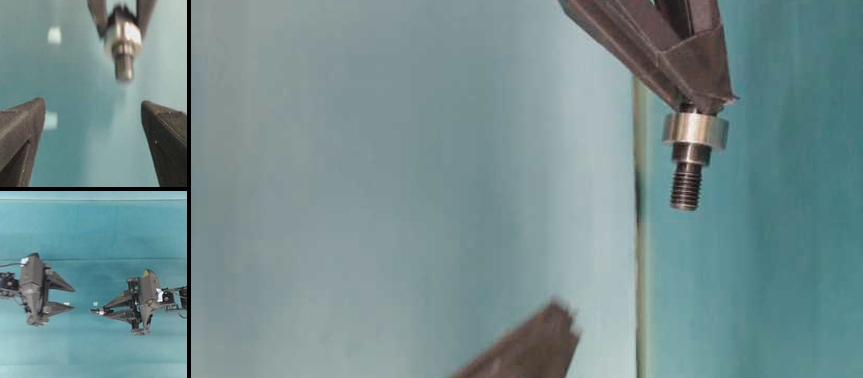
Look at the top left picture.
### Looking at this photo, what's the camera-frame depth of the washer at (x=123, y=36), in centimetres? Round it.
21 centimetres.

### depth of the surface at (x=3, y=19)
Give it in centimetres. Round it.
32 centimetres.

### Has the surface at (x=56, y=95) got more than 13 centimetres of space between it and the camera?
Yes.

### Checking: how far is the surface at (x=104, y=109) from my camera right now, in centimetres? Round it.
30 centimetres.

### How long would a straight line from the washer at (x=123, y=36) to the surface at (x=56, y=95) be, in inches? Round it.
4 inches.

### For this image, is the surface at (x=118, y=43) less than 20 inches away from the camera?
Yes.

